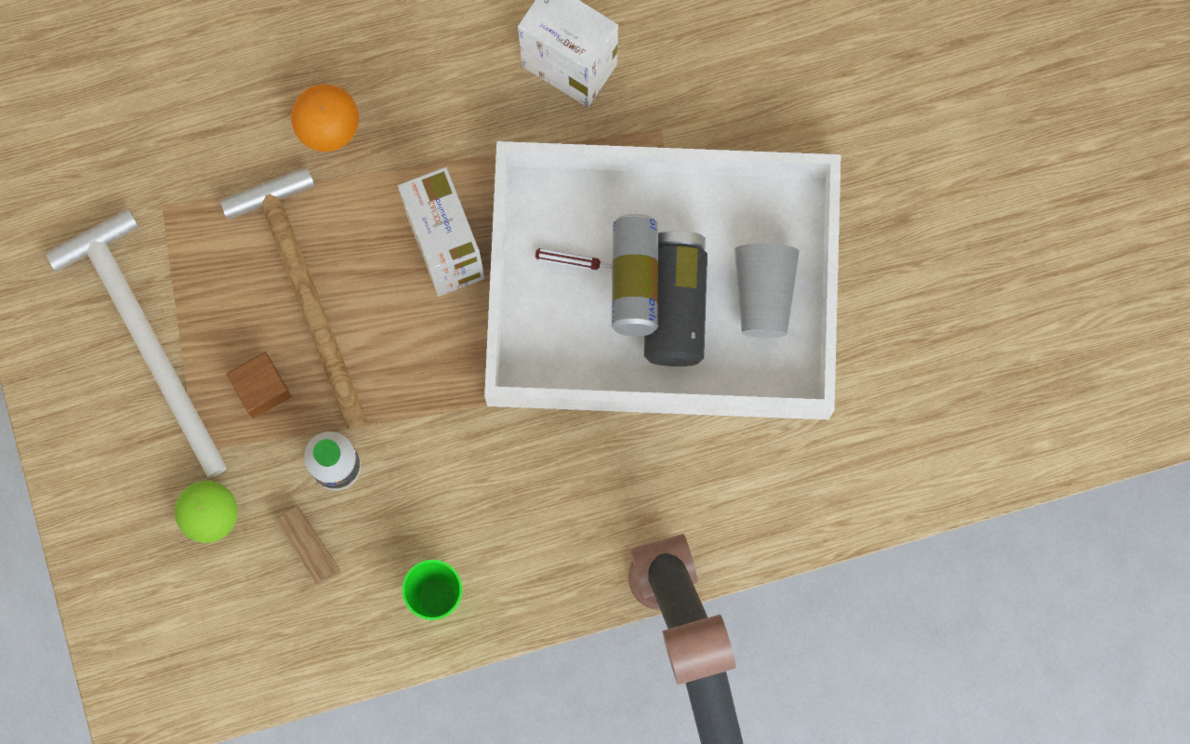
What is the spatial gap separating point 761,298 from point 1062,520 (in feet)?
3.033

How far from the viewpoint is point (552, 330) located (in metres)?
3.140

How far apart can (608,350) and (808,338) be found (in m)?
0.235

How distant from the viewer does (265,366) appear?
3.083 meters

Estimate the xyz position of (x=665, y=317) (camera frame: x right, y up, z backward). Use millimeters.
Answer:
(81, 63, -3073)

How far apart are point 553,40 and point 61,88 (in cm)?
61.4

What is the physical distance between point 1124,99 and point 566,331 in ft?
2.374

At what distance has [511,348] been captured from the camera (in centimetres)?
313.6

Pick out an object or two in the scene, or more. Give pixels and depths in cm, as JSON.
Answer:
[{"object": "can", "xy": [635, 275], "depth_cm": 304.4}, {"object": "block", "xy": [258, 385], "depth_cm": 307.9}]

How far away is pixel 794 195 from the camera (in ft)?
10.389

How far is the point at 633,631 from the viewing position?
3.786 metres

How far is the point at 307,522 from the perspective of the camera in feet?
10.104

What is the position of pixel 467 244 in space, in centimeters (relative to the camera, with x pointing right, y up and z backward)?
(-14.4, 14.4, -299.8)

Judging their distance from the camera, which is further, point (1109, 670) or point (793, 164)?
point (1109, 670)

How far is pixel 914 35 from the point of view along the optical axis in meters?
3.205

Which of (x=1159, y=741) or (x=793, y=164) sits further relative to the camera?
(x=1159, y=741)

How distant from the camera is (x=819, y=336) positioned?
313.8 cm
